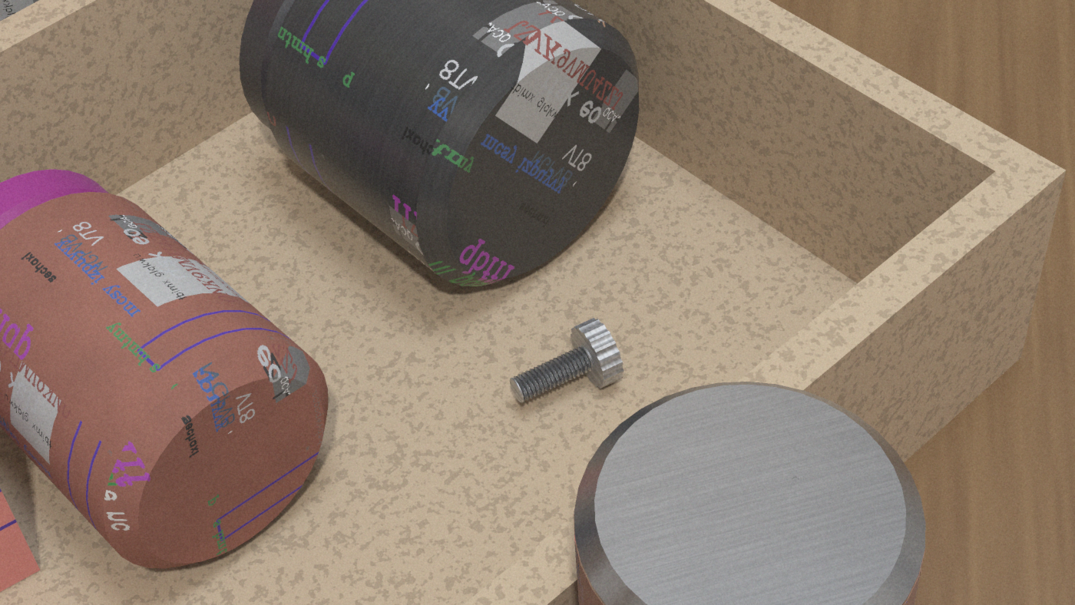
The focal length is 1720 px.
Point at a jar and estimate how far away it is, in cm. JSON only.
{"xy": [145, 377], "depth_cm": 41.8}
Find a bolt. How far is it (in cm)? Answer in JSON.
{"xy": [583, 358], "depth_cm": 48.8}
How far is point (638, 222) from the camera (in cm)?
54.0
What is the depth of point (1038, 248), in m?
0.460
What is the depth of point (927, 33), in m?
0.597
